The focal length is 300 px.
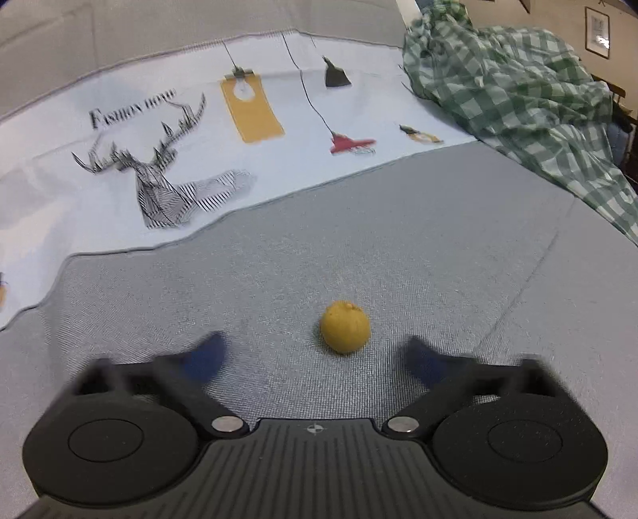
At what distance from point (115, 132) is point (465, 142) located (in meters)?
0.542

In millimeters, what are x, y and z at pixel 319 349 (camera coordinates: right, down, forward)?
(2, 41, 145)

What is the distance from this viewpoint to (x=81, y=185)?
26.7cm

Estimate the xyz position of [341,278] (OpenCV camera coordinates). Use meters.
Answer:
(0.016, 0.007, 0.187)

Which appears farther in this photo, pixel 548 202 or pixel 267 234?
pixel 548 202

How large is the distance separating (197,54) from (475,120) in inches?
19.55

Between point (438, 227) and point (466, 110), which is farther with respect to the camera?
point (466, 110)

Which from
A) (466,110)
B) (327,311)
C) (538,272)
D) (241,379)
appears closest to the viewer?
(241,379)

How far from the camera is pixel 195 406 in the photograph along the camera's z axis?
63 millimetres

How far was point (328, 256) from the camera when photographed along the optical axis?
20.3 cm

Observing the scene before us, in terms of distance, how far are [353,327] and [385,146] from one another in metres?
0.315

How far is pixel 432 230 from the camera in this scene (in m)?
0.235

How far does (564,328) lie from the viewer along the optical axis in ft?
0.517

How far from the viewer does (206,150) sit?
321 millimetres

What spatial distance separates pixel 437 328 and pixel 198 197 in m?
0.242

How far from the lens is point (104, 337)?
0.135 metres

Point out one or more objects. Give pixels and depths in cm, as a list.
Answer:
- white printed cloth (119,132): 29.5 cm
- small yellow fruit (345,327): 14.1 cm
- crumpled green checked cloth (518,104): 40.6 cm

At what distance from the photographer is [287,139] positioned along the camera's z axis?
0.364 meters
